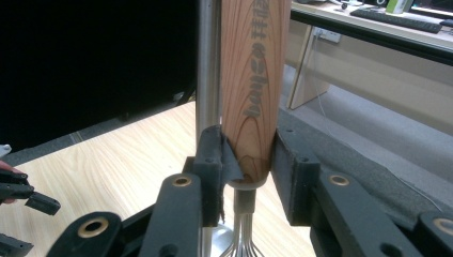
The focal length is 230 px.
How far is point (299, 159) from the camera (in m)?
0.075
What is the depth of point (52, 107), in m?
0.870
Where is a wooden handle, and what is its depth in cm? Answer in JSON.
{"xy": [255, 18], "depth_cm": 8.0}
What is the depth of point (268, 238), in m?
0.380
